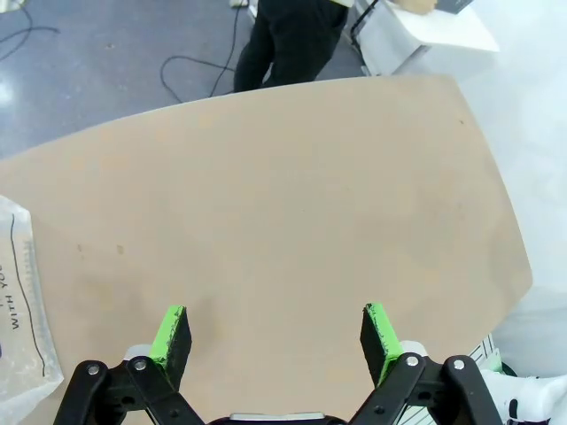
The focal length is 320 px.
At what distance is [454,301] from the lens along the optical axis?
53.7cm

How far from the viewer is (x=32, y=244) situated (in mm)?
350

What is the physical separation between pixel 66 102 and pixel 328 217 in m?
1.39

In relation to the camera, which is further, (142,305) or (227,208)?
(227,208)

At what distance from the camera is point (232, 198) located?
45.5cm

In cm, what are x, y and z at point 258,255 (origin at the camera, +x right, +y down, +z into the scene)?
(-2.6, 5.0, 44.6)

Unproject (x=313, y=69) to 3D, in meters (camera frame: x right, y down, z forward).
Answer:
(0.110, -0.455, 0.899)

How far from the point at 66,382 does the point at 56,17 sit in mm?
1975

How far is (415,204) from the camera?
1.834 ft

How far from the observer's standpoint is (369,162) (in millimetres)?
548

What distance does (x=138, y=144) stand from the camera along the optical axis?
0.43 m

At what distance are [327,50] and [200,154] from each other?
0.58m

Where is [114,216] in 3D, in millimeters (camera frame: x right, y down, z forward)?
(-219, -4, 398)

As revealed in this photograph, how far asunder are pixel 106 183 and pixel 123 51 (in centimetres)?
135.6

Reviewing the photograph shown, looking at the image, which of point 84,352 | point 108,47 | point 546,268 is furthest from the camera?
point 108,47

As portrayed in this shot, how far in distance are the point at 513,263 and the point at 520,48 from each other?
91.8 centimetres

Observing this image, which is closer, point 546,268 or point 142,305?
point 142,305

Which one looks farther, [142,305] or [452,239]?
[452,239]

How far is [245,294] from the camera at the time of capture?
42.7 centimetres

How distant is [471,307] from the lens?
0.55 m

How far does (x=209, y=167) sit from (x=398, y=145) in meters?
0.36

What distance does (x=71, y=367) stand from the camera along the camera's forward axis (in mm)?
327

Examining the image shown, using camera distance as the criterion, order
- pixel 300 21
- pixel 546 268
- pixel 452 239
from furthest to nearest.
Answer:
pixel 546 268
pixel 300 21
pixel 452 239
